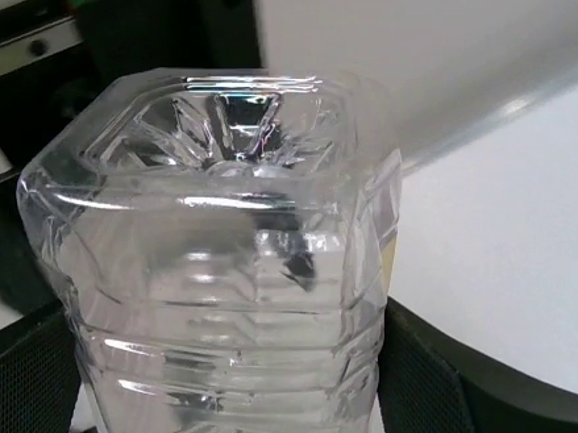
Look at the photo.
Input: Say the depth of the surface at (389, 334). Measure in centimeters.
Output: 12.6 centimeters
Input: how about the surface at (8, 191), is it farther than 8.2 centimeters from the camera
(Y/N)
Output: Y
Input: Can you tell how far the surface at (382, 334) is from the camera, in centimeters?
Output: 12.9 centimeters
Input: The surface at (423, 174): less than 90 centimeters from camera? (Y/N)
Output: Y
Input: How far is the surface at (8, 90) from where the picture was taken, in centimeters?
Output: 17.7 centimeters
